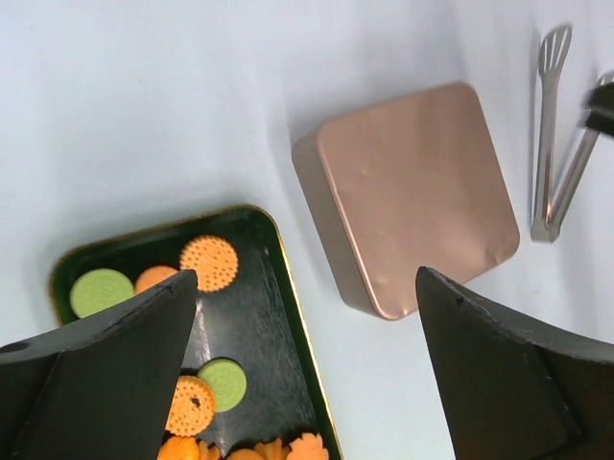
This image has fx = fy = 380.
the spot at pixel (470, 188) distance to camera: 14.0 inches
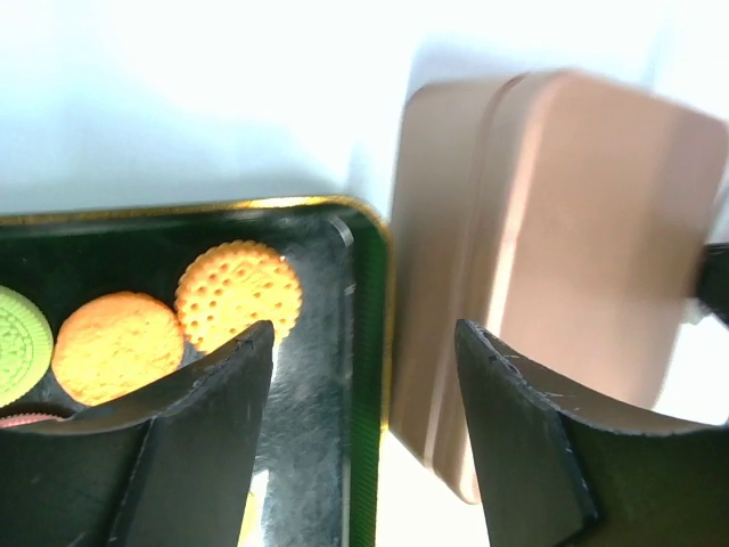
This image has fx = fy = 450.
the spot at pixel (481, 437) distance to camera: 4.6 inches
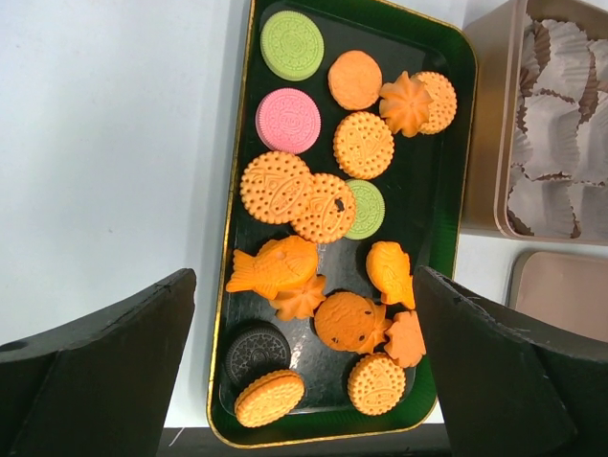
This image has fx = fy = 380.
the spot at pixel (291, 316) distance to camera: 10.3 inches
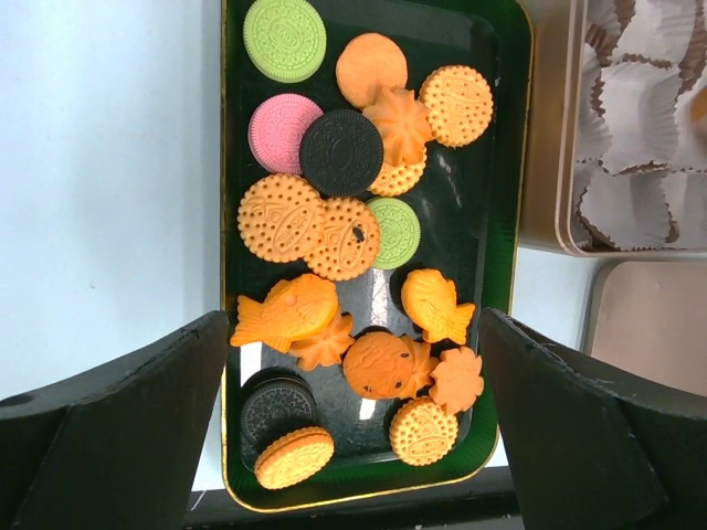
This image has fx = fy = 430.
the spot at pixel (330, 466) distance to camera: 11.2 inches
